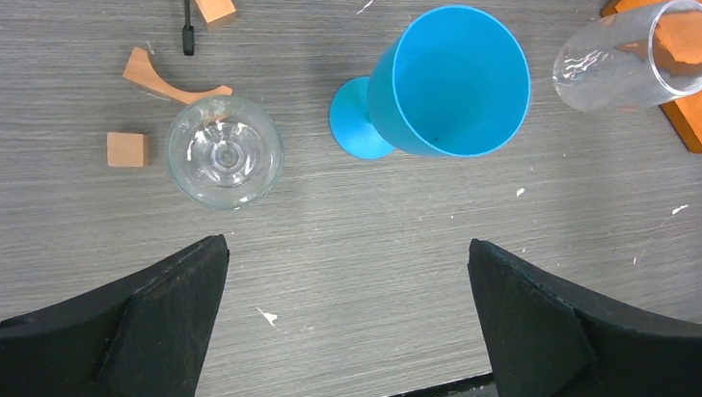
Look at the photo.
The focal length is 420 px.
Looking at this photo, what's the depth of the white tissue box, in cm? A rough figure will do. I can't see the white tissue box here.
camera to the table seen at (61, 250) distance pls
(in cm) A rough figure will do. 32 cm
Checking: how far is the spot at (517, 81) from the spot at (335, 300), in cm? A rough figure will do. 25 cm
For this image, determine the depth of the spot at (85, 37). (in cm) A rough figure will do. 32 cm
